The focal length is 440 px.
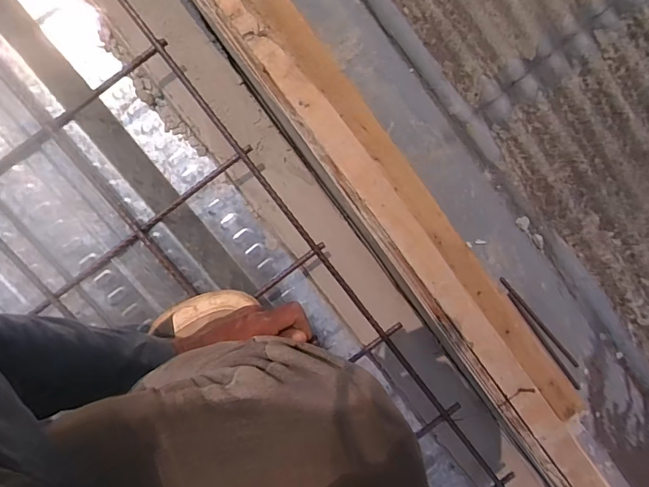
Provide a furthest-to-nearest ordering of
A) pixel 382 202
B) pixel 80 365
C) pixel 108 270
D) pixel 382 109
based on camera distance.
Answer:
pixel 382 109 > pixel 108 270 > pixel 382 202 > pixel 80 365

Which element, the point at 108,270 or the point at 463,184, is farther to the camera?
the point at 463,184

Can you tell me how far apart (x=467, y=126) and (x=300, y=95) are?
568 mm

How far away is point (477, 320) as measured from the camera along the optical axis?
1.694ft

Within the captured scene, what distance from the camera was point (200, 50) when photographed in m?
0.552

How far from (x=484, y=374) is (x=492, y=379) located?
1.2 centimetres

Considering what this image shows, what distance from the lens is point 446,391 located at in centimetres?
64.6

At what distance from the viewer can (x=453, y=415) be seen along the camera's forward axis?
24.82 inches

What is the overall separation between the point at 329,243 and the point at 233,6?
307mm

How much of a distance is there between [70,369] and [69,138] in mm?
290

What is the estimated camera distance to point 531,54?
0.954 meters

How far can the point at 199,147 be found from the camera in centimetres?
57.5

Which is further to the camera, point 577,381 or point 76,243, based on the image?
point 577,381

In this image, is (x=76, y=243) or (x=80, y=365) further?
(x=76, y=243)

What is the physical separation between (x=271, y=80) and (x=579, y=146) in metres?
0.799

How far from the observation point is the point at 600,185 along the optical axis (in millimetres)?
954

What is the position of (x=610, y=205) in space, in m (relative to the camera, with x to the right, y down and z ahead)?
(0.640, -0.086, 0.976)

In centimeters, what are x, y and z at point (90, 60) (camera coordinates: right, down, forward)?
(-29.8, -23.2, 55.4)

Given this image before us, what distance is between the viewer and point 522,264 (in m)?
0.894

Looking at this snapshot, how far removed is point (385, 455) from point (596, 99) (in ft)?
3.496

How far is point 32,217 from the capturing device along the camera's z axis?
520 millimetres

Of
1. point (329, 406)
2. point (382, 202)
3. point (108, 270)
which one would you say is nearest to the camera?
point (329, 406)

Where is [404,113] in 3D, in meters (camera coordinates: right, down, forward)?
(0.164, -0.268, 0.896)
